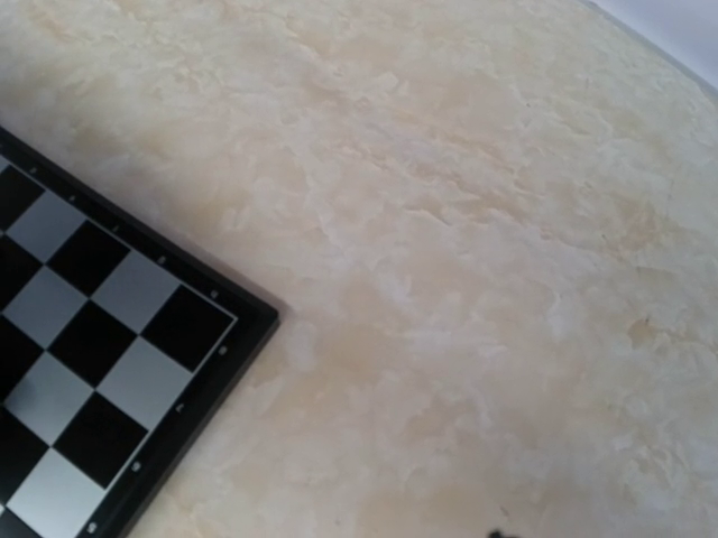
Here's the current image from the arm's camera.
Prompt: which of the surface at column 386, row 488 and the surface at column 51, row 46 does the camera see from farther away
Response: surface at column 51, row 46

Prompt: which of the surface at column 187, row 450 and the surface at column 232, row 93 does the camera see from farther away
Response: surface at column 232, row 93

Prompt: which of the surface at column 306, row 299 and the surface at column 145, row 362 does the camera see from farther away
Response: surface at column 306, row 299

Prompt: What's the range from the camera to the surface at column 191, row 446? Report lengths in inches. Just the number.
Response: 9.5

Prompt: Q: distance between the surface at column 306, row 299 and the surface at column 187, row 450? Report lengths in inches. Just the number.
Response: 3.7

